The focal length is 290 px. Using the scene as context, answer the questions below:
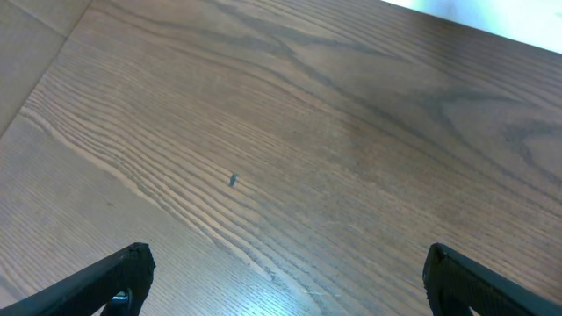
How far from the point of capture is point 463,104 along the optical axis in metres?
0.309

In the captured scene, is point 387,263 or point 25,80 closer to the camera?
point 387,263

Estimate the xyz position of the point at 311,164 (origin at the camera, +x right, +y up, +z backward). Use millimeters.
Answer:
(32, -7, -326)

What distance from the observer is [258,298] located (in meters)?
0.304

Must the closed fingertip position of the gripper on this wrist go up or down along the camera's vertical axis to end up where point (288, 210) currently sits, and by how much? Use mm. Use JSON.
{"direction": "down", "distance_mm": 24}

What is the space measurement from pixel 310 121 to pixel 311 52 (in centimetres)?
9.3

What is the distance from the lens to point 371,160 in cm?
31.4

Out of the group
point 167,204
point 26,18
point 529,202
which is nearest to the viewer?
point 529,202

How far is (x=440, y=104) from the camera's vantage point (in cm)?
31.4

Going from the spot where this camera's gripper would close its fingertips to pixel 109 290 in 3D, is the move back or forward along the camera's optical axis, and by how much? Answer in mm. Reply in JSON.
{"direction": "back", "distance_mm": 21}

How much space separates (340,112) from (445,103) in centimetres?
11.5

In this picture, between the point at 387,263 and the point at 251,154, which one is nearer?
the point at 387,263

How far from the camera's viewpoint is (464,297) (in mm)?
75

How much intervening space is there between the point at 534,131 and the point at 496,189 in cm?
7.3

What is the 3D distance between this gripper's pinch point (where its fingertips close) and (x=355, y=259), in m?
0.224

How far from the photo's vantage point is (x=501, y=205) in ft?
0.916

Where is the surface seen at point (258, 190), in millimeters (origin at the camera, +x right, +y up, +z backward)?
(-28, -37, -331)

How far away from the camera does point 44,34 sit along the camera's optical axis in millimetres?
459

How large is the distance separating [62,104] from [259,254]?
0.369 metres

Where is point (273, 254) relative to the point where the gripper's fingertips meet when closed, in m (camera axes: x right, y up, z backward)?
(-0.010, -0.071, -0.216)

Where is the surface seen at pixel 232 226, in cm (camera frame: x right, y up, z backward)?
(-5.8, -7.8, -32.7)

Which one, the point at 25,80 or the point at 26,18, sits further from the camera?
the point at 26,18

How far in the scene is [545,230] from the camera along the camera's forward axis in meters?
0.268

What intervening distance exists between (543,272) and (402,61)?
251 millimetres

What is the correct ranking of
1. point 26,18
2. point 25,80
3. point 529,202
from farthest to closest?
point 26,18
point 25,80
point 529,202

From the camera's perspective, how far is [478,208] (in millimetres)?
283

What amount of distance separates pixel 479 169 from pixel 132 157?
41.1 cm
